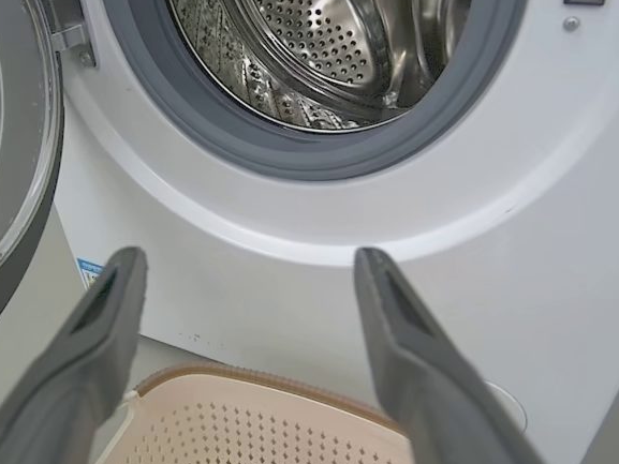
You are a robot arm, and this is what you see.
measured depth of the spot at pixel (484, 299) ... 18.4 in
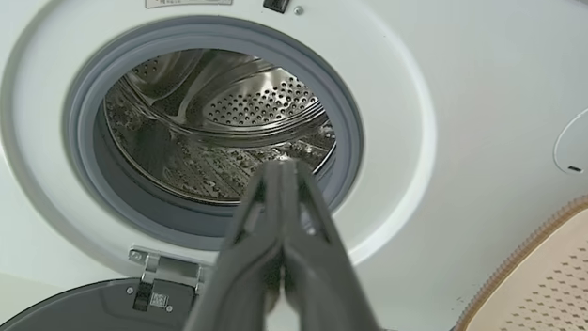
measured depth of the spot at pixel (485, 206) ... 23.1 in
